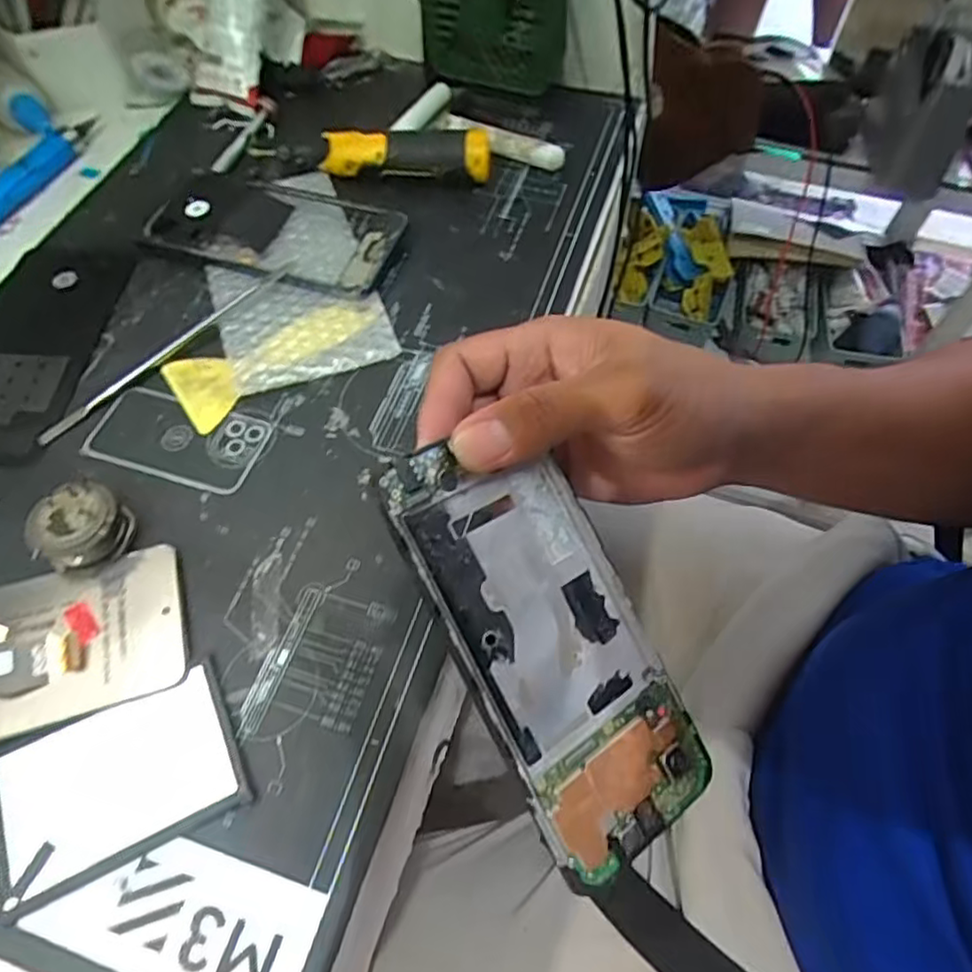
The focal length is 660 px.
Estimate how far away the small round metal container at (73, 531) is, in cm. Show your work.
Endpoints: (24, 527), (136, 527)
True span ≈ 5.2 cm
Span in pixels = 136 - 24 = 112 px
Distance from the camera = focal length × true span / span in pixels = 660 × 5.2 / 112 = 30.6 cm
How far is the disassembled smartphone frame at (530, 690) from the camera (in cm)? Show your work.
Endpoints: (439, 443), (643, 851)
True span ≈ 16.4 cm
Span in pixels = √((643 - 439)² + (851 - 443)²) = 456 px
Distance from the camera = focal length × true span / span in pixels = 660 × 16.4 / 456 = 23.7 cm
